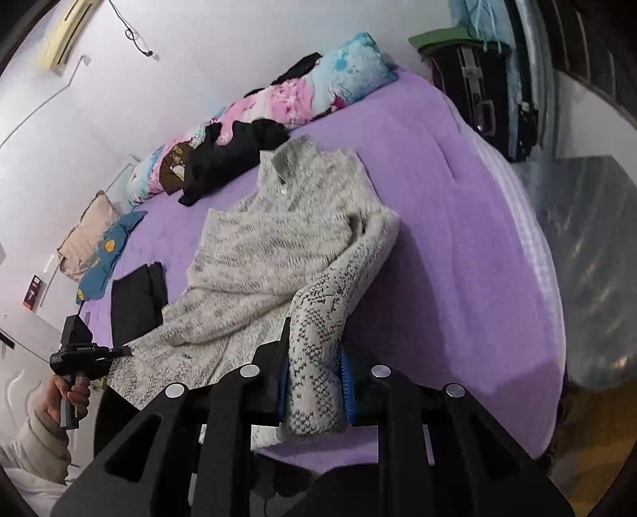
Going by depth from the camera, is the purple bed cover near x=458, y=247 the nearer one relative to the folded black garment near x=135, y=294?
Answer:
yes
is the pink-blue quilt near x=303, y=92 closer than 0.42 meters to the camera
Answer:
no
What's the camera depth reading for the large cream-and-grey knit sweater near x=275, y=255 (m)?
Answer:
roughly 0.429 meters
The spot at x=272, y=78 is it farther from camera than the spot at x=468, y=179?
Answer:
yes
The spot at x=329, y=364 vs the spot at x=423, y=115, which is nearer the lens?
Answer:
the spot at x=329, y=364
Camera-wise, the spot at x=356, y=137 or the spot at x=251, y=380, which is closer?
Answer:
the spot at x=251, y=380
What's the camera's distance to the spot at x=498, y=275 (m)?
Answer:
roughly 0.211 meters
